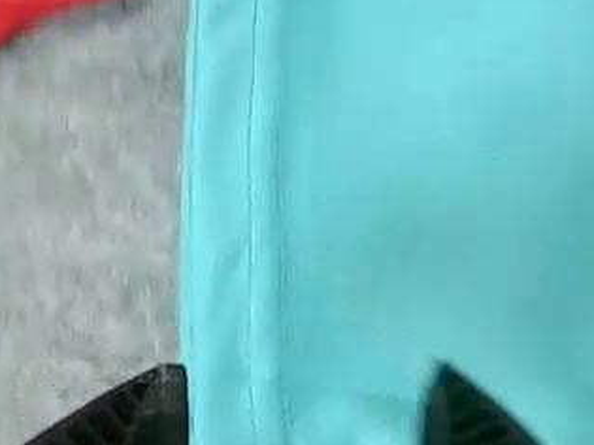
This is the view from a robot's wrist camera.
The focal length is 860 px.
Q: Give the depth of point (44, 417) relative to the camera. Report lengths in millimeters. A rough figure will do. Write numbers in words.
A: One hundred eighty-four millimetres.
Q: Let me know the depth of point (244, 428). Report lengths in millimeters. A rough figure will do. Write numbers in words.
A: One hundred eighty-four millimetres.
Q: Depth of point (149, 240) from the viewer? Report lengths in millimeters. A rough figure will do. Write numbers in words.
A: One hundred eighty millimetres.
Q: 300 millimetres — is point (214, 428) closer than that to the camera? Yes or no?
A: Yes.
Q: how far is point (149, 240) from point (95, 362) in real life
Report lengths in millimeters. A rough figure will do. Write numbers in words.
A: Thirty millimetres.
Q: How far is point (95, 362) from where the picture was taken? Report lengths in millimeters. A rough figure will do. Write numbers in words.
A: One hundred eighty-three millimetres.
